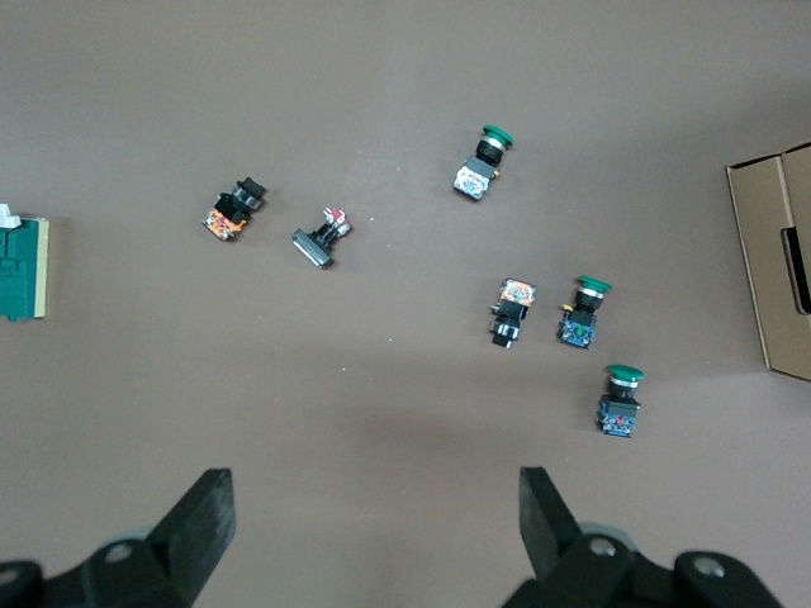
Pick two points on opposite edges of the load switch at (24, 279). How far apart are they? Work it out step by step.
True span ≈ 12.0 cm
Edge pixels: (24, 218), (24, 318)
Apparent span = 318 - 218 = 100 px
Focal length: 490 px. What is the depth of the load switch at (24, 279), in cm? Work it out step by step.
Distance from the camera = focal length × true span / apparent span = 490 × 12.0 / 100 = 58.8 cm
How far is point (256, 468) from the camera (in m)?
0.62
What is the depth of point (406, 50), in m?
0.57
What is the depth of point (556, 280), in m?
0.58
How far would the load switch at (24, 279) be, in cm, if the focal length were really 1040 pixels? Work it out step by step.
Distance from the camera = focal length × true span / apparent span = 1040 × 12.0 / 100 = 124.8 cm
